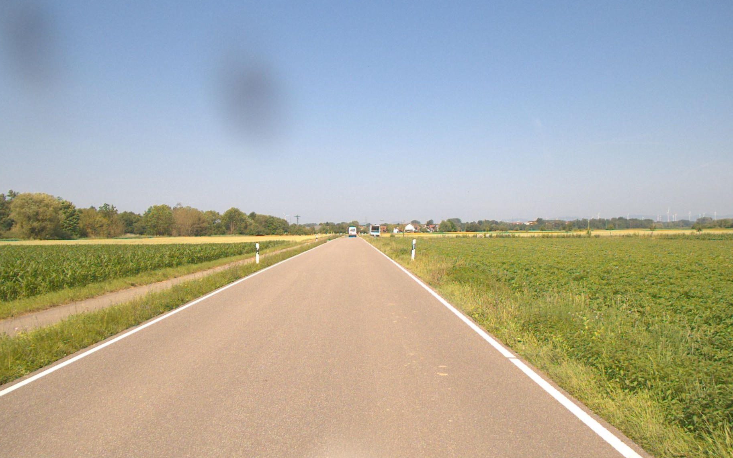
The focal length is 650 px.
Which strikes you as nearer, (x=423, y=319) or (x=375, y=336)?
(x=375, y=336)

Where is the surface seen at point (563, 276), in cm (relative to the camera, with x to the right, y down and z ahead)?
(594, 137, 1959)

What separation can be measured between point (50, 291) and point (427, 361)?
15.6m

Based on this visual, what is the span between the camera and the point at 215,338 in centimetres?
945

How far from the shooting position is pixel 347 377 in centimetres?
678

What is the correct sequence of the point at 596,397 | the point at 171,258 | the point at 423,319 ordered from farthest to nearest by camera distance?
the point at 171,258 → the point at 423,319 → the point at 596,397

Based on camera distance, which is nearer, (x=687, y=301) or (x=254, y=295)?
(x=687, y=301)

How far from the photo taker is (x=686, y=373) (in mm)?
5491

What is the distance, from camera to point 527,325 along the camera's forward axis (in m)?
9.27

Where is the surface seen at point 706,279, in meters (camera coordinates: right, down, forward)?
(9.38, 1.32, 17.87)

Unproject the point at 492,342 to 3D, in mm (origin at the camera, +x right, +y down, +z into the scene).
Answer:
(1703, 1474, 8787)

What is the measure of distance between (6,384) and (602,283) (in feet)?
49.5

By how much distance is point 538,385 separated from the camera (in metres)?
6.51

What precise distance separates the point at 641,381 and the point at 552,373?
56.4 inches

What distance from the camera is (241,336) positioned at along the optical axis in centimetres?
958

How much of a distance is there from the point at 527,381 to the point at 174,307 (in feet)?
29.7

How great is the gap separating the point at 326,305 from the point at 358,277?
7.42 m

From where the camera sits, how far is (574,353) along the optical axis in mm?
7314

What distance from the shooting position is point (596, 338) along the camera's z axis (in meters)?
7.68

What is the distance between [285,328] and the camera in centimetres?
1013

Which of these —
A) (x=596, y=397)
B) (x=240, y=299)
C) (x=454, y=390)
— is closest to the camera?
(x=596, y=397)

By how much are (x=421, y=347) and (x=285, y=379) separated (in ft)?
7.59

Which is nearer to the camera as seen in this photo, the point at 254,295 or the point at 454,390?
the point at 454,390
